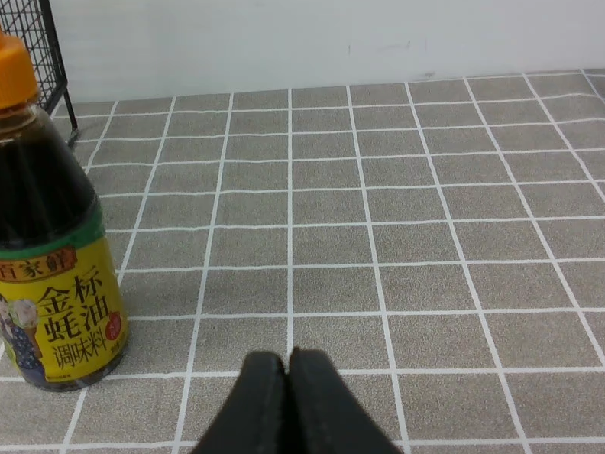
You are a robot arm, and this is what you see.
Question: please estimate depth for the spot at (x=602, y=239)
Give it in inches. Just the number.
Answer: 15.8

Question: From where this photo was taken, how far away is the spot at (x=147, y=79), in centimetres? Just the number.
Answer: 57.2

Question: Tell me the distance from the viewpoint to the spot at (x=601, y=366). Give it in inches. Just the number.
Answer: 12.7

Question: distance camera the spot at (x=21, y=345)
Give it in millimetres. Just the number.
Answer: 298

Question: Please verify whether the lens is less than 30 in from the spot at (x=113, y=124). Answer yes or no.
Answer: Yes

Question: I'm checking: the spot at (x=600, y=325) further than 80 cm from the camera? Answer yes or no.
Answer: No

